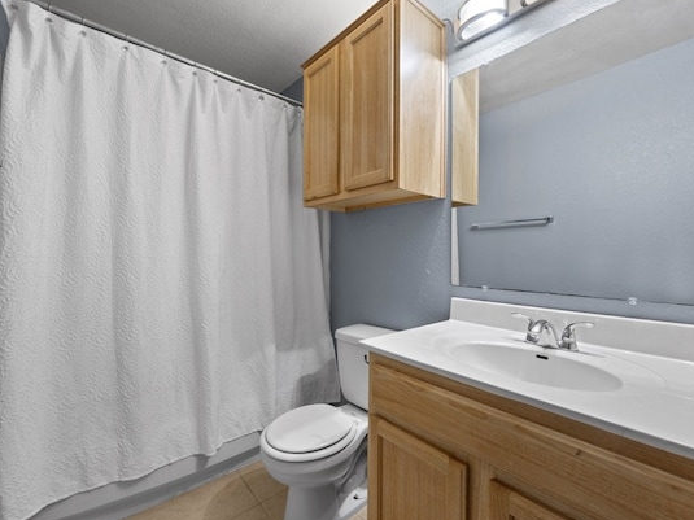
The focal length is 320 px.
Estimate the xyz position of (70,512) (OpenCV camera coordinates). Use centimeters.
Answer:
(-106, 97, 128)

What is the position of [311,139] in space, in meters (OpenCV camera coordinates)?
(-0.17, -0.60, 1.57)

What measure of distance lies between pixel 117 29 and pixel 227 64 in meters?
0.56

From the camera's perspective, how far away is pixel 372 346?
986mm

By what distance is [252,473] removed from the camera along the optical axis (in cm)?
169

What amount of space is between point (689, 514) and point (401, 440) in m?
0.57

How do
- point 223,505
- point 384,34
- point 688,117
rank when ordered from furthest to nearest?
point 223,505
point 384,34
point 688,117

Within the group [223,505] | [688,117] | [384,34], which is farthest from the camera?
[223,505]

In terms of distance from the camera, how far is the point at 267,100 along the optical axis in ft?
5.84

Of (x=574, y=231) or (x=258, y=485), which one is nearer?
(x=574, y=231)

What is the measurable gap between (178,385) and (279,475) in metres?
0.63

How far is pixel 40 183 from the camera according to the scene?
1.18 meters

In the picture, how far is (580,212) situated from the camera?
1000mm

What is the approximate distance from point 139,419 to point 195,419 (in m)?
0.23

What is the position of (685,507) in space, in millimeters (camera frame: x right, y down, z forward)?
(519, 378, 480)

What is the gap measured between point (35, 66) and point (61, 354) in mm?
1060

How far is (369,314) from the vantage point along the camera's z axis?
69.1 inches

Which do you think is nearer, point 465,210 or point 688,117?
point 688,117

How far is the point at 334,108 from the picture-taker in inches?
56.3

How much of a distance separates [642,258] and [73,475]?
82.9 inches

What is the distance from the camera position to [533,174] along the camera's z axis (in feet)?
3.63

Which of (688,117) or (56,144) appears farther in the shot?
(56,144)

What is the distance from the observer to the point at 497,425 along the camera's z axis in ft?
2.29
